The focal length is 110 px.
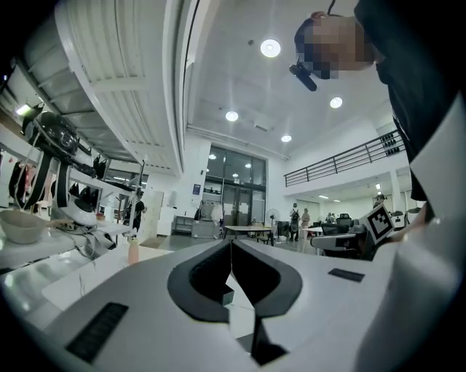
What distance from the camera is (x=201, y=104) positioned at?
3.803 meters

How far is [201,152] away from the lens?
16.900 ft

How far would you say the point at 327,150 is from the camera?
3.945 m

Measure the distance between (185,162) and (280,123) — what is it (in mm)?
4699

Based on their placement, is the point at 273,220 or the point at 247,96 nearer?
the point at 247,96

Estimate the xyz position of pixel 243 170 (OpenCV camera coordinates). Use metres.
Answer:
(0.757, -0.919, 6.144)

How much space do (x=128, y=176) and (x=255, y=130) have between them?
6.289 meters

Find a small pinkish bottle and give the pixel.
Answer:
(134,250)

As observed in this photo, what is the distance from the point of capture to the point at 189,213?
172.76 inches

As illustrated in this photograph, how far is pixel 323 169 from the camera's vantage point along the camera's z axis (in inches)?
162.84

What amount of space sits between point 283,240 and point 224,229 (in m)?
2.757

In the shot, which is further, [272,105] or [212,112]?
[212,112]

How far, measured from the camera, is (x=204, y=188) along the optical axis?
5031 millimetres

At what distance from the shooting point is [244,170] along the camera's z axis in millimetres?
6168

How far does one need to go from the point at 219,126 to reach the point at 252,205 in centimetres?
450.1

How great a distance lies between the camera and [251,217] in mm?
5679

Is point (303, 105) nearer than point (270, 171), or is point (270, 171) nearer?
point (303, 105)

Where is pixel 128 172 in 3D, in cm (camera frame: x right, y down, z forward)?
(-448.0, -62.0, 380.7)
